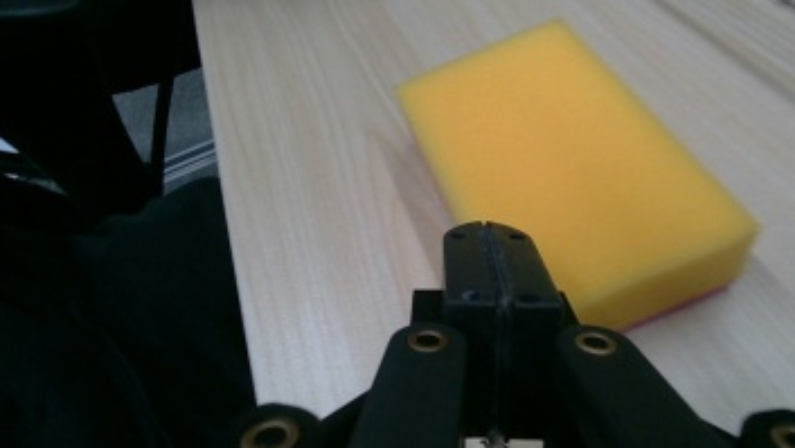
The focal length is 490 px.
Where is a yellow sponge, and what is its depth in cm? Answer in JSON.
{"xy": [559, 163], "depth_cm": 15.0}
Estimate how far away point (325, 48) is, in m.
0.262
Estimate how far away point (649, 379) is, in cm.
6.2
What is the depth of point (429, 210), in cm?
18.8
